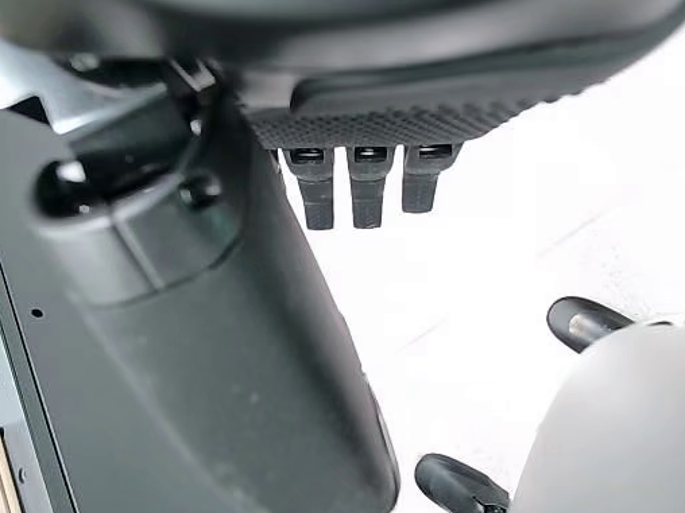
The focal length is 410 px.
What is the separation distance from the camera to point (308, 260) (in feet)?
0.276

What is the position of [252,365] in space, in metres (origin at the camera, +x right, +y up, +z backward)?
(-0.017, -0.020, -0.074)

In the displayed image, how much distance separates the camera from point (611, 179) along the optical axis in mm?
625

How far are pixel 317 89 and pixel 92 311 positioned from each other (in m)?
0.048

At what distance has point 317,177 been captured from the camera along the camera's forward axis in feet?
0.474

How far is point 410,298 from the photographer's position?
2.285 ft

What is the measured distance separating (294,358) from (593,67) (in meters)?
0.071

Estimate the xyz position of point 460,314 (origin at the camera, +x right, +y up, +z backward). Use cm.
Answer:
(18.8, -9.3, -66.4)

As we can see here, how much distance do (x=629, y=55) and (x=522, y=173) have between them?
0.650m

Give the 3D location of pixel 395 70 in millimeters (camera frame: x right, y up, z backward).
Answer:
(8, 27, -60)

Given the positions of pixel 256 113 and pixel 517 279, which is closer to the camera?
pixel 256 113

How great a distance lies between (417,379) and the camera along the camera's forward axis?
676 millimetres

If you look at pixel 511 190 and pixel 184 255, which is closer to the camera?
pixel 184 255

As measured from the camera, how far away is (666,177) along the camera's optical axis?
605 millimetres

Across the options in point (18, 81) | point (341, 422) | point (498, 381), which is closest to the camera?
point (18, 81)

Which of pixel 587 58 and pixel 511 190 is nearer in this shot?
pixel 587 58

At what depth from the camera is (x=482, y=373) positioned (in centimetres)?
64.1

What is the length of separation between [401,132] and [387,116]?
10mm

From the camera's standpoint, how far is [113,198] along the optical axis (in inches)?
2.26

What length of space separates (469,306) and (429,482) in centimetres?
26.5

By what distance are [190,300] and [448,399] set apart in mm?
656

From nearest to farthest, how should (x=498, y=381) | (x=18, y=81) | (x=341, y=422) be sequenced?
(x=18, y=81) → (x=341, y=422) → (x=498, y=381)

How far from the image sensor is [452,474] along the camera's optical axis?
54.4cm
